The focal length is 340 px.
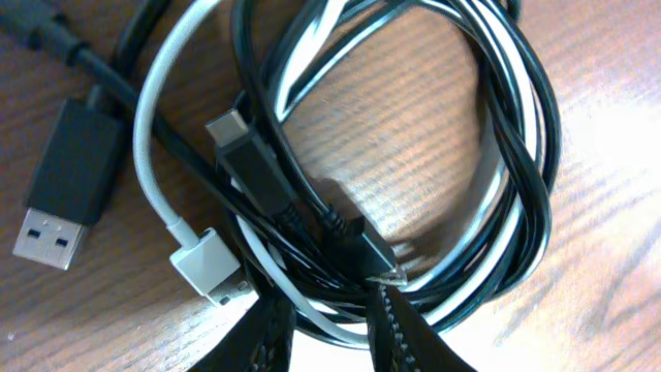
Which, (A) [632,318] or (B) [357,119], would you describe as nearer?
(B) [357,119]

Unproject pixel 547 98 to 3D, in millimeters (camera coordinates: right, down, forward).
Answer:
(75, -31, 117)

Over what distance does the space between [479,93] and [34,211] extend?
136mm

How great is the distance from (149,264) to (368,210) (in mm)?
68

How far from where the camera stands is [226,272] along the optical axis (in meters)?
0.10

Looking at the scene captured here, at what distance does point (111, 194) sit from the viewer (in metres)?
0.09

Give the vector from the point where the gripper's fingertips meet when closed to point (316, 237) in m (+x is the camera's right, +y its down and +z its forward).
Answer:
(-0.004, -0.018, 0.009)

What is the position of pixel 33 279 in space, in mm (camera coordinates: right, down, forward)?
(-77, 24, 85)

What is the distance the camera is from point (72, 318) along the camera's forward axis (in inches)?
3.56

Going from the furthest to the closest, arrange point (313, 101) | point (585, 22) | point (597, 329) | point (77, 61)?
point (597, 329) → point (585, 22) → point (313, 101) → point (77, 61)

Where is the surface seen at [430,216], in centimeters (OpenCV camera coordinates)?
(3.5, 1.1, 12.2)

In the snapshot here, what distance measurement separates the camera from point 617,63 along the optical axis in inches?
5.36

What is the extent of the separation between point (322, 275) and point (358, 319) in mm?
23

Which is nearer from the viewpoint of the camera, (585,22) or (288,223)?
(288,223)

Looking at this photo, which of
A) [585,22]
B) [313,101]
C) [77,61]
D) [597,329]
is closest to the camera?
[77,61]

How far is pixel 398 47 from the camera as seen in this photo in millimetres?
104

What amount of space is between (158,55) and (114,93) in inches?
0.55

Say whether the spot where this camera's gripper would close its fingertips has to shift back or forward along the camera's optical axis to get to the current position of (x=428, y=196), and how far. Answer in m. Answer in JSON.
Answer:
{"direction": "forward", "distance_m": 0.024}

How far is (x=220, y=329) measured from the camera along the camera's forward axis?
0.10 meters

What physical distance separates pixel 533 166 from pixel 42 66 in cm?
14.2

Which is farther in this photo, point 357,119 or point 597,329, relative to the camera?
point 597,329

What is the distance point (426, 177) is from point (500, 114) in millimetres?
33

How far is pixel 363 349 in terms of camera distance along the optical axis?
4.64 inches

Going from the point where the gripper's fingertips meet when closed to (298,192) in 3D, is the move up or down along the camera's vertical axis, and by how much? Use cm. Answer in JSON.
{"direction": "up", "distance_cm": 3.2}

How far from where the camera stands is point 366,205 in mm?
112

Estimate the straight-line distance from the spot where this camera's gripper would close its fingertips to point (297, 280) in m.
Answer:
0.01

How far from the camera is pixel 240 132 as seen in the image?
84mm
